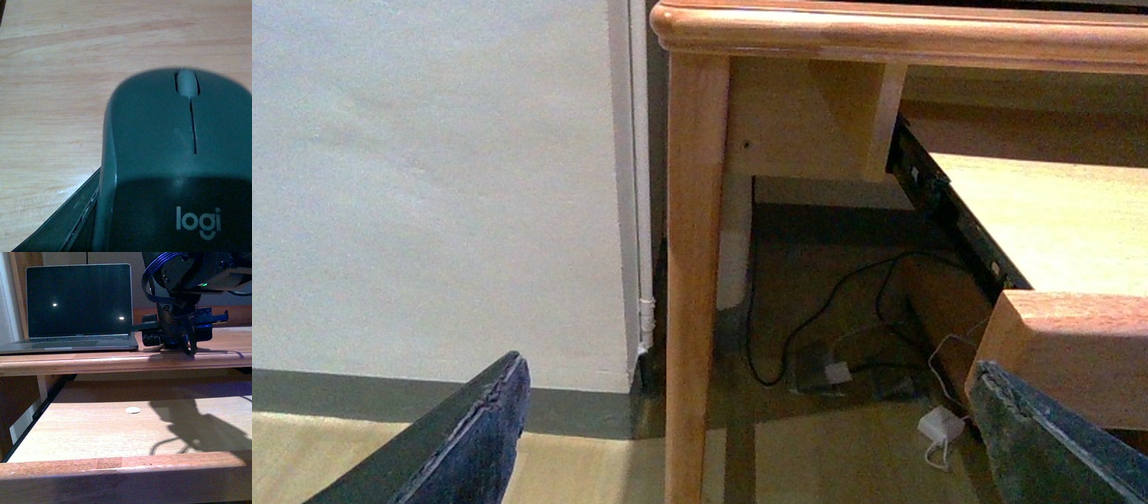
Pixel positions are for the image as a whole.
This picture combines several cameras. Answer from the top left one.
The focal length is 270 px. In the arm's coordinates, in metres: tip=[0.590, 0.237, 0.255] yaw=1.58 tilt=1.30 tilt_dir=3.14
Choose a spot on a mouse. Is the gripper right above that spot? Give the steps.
Mouse: at (189, 171)
Spot straight below the gripper: (180, 173)
Error right in the picture ≈ 0.000 m
Error up in the picture ≈ -0.014 m
Picture right, in the arm's axes = (cos(yaw), sin(yaw)) = (cos(1.58), sin(1.58)) = (-0.009, 1.000)
Picture up, in the arm's axes = (-sin(yaw), cos(yaw)) = (-1.000, -0.009)
Move = error right * picture right + error up * picture up = 0.000 * (-0.009, 1.000) + (-0.014) * (-1.000, -0.009) = (0.014, 0.000) m
New position = tip + move = (0.590, 0.237) + (0.014, 0.000) = (0.604, 0.237) m
Distance to move = sqrt(0.014^2 + 0.000^2) = 0.014 m
Lined up (within 0.02 m)? 0.014 < 0.02, so yes
